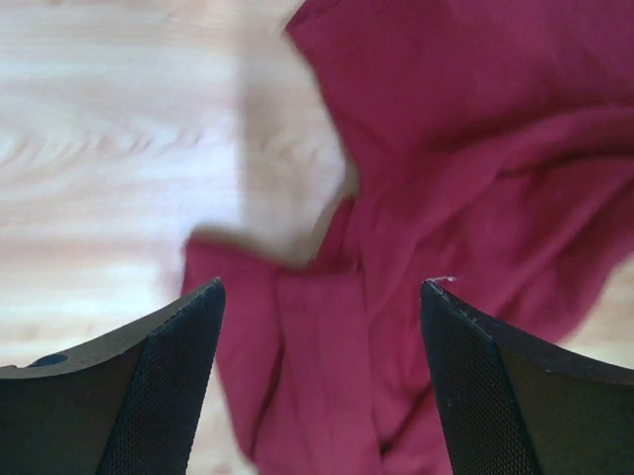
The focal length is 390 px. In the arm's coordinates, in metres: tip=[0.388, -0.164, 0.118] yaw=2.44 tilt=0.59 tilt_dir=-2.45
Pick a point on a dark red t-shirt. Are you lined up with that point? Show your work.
Dark red t-shirt: at (482, 114)
Spot straight below the gripper: (302, 225)
Offset right in the image ≈ 0.112 m
Offset up in the image ≈ 0.071 m
Image right, in the arm's axes = (cos(yaw), sin(yaw)) = (cos(2.44), sin(2.44)) = (-0.764, 0.645)
Image up, in the arm's axes = (-sin(yaw), cos(yaw)) = (-0.645, -0.764)
Move = offset right × image right + offset up × image up = 0.112 × (-0.764, 0.645) + 0.071 × (-0.645, -0.764) = (-0.131, 0.018) m
Target = tip + move = (0.388, -0.164) + (-0.131, 0.018) = (0.257, -0.146) m
Distance to move = √((-0.131)² + 0.018²) = 0.132 m
Lined up (within 0.02 m)? 0.132 ≥ 0.02, so no
